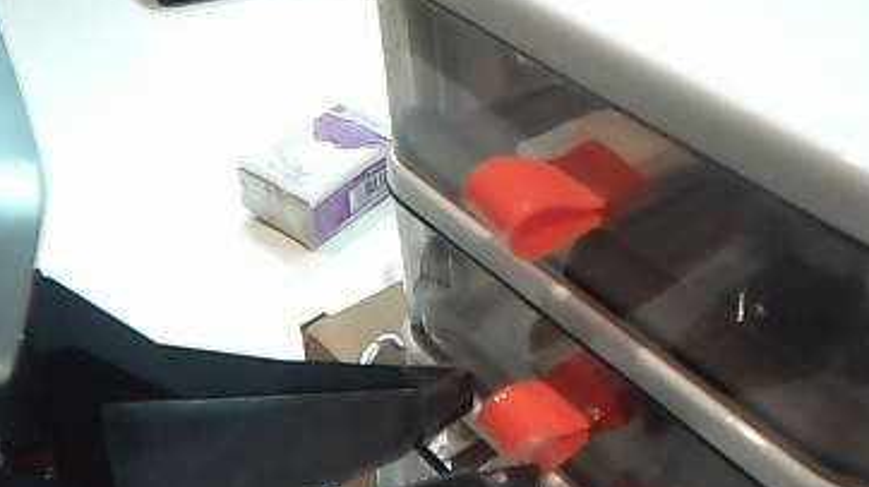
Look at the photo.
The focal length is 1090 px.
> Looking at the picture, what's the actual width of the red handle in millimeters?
18 mm
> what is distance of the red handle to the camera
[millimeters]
200 mm
